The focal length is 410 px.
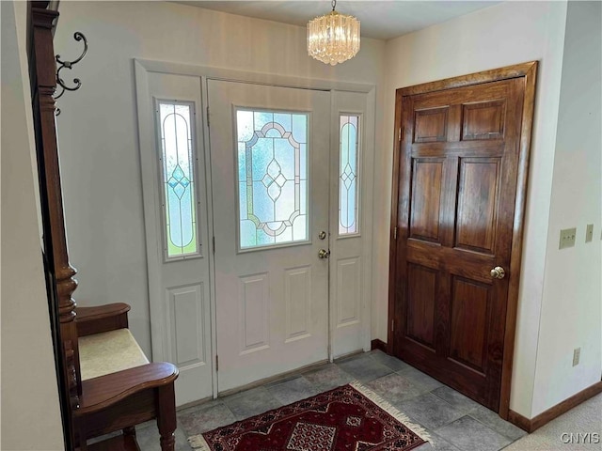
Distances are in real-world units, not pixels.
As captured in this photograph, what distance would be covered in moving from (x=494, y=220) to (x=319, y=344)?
59.0 inches

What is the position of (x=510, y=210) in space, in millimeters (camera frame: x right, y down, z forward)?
(1162, -81, 2287)

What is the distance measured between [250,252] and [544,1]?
210 cm

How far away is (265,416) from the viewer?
2.45 metres

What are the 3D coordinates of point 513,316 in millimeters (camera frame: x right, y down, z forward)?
(1200, 513, 2330)

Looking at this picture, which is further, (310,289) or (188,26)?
(310,289)

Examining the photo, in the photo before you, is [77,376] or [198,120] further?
[198,120]

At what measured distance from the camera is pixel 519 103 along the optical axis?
7.22 feet

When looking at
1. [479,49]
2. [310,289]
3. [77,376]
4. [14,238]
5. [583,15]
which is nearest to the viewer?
[14,238]

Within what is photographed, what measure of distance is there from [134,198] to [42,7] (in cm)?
142

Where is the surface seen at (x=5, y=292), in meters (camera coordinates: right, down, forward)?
(-0.56, 0.13, 0.78)

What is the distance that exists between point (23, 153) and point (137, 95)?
5.02 ft

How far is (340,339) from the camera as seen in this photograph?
3.16 metres

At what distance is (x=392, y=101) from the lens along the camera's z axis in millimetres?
2967

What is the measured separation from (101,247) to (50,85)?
1.38 m

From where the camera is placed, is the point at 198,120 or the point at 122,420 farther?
the point at 198,120

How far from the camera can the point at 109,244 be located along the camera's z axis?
2.21 m

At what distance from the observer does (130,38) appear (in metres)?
2.14

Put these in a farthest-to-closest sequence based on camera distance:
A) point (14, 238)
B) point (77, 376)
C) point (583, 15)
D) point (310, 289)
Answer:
point (310, 289) → point (583, 15) → point (77, 376) → point (14, 238)

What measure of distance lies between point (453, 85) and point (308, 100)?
0.91 metres

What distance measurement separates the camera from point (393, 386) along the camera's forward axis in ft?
9.11

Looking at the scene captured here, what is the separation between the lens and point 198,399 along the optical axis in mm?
2584

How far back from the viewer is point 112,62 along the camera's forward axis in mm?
2105
